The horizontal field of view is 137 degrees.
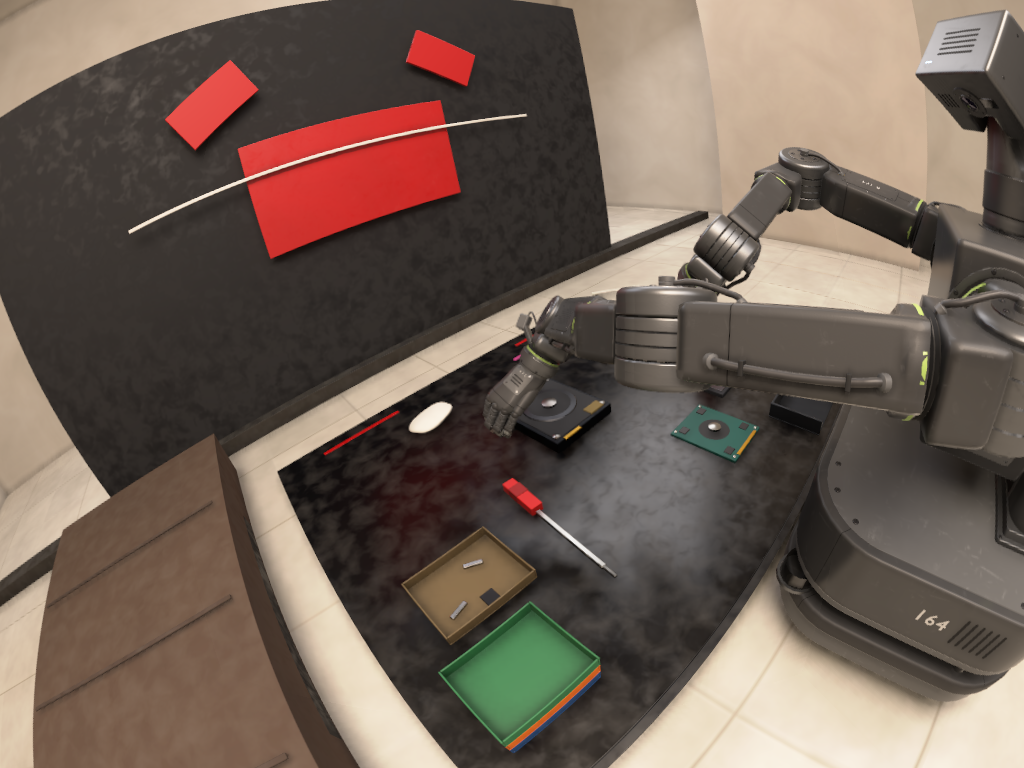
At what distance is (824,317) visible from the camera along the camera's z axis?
0.772 feet

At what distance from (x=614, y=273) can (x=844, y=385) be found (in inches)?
68.33

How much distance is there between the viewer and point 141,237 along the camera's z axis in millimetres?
825

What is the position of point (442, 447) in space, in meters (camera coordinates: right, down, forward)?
(-0.164, 0.150, 0.994)

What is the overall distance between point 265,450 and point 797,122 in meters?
2.73

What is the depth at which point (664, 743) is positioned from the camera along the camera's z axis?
0.39 m

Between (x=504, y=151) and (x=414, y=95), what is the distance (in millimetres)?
436

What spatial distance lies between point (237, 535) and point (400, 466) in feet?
1.33

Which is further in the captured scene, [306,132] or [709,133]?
[709,133]

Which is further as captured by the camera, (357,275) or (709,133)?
(709,133)

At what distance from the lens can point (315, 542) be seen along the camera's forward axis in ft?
2.58

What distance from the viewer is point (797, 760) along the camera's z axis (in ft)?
0.98

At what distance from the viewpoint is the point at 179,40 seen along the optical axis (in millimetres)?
664

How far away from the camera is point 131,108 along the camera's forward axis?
2.176 ft

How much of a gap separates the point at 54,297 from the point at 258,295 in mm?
669

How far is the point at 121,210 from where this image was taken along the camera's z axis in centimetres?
75.7

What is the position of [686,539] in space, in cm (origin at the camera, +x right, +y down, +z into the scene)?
(29.3, 26.1, 64.7)

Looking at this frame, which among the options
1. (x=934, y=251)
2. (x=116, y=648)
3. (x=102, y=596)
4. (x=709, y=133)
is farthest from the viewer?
(x=709, y=133)

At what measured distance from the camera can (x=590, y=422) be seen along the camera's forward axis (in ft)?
3.09

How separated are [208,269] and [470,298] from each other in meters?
0.96

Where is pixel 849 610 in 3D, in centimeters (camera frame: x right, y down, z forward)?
(39.7, 26.7, 34.3)

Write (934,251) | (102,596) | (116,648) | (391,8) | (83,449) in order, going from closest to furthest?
(934,251) < (116,648) < (102,596) < (83,449) < (391,8)

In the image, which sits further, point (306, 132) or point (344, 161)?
point (344, 161)
